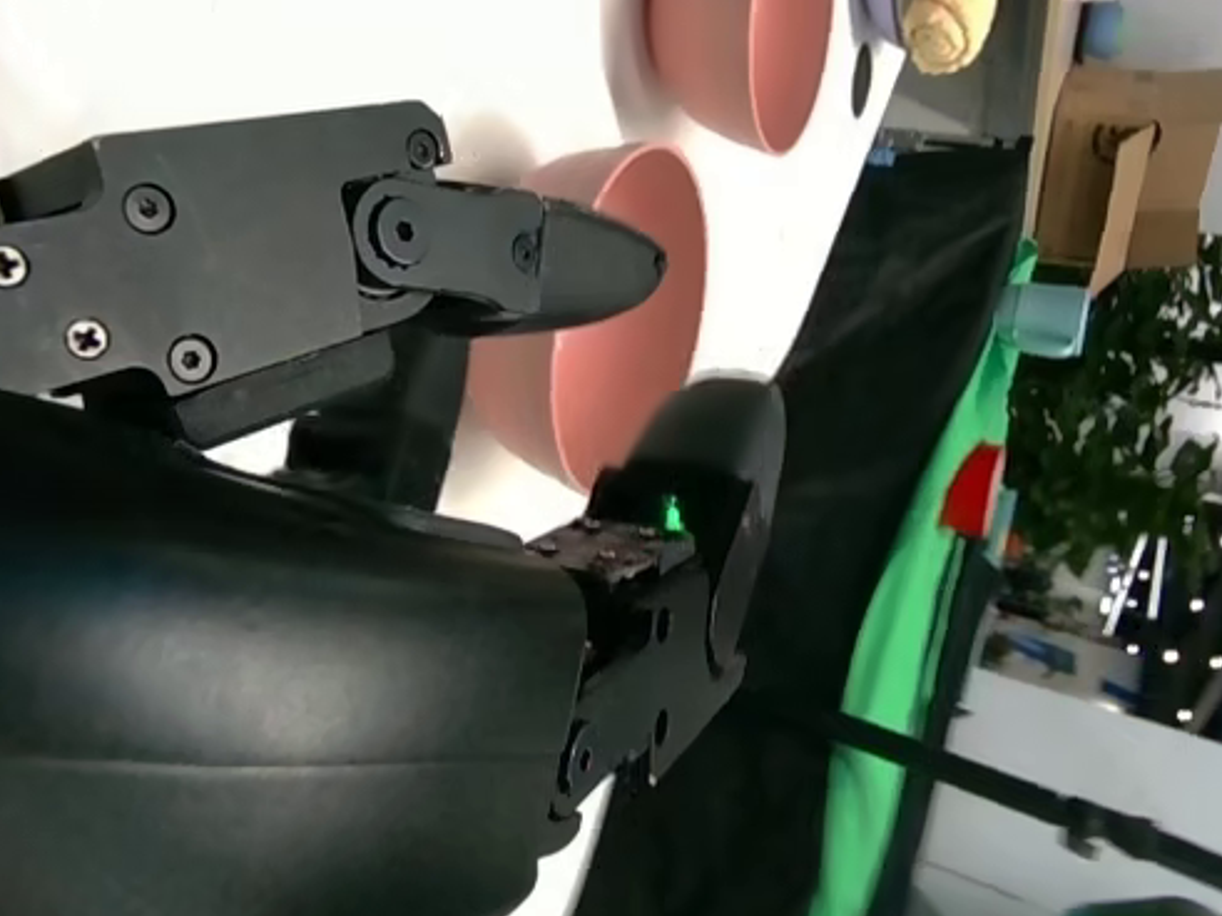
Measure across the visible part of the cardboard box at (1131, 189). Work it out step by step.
Real size: about 35.3 cm
Endpoints: (1118, 271), (1151, 72)
Size in the image = sqrt((1151 - 1118)^2 + (271 - 72)^2) = 202 px
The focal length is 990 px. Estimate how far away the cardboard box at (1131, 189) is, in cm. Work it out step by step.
Distance from the camera = focal length * real size / size in the image = 990 * 35.3 / 202 = 173.0 cm
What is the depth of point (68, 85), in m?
0.190
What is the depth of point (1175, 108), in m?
1.686
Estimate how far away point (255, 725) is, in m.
0.064
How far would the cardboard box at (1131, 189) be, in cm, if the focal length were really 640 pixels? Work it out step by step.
Distance from the camera = focal length * real size / size in the image = 640 * 35.3 / 202 = 111.8 cm
